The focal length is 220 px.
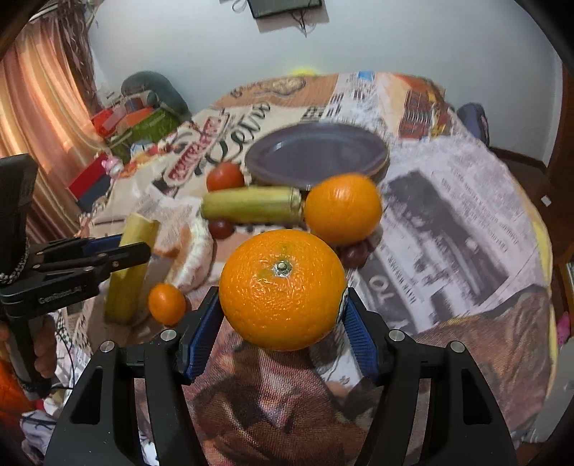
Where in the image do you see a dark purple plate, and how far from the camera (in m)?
(316, 154), 0.288 m

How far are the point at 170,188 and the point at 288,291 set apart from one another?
0.332 metres

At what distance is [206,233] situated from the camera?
0.207m

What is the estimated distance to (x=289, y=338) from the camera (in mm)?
85

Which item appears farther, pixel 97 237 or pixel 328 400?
pixel 97 237

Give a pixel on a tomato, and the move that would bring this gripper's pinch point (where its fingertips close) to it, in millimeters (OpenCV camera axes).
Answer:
[225, 176], offset (-65, -109, 119)

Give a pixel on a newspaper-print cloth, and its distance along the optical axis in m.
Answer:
(448, 215), 0.178 m

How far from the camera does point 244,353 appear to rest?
0.433ft

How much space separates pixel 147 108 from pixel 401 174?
1.683 metres

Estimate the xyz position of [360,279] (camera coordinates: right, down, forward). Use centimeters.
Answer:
(6.3, 3.2, 16.4)

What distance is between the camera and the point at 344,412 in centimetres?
9.4

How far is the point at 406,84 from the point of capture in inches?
14.82

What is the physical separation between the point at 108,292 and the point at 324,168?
0.908 ft

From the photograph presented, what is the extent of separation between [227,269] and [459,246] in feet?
0.634

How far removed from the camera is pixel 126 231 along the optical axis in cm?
16.8

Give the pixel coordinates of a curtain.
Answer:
(40, 93)

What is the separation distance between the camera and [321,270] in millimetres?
92

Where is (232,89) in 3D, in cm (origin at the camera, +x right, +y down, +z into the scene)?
(-32.3, -99.7, 122.5)

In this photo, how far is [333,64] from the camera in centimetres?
97.9

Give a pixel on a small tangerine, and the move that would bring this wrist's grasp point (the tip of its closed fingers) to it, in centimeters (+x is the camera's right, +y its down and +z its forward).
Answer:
[167,304], offset (-8.9, 1.5, 2.3)

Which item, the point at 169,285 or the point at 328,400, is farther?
the point at 169,285

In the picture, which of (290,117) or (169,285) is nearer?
(169,285)
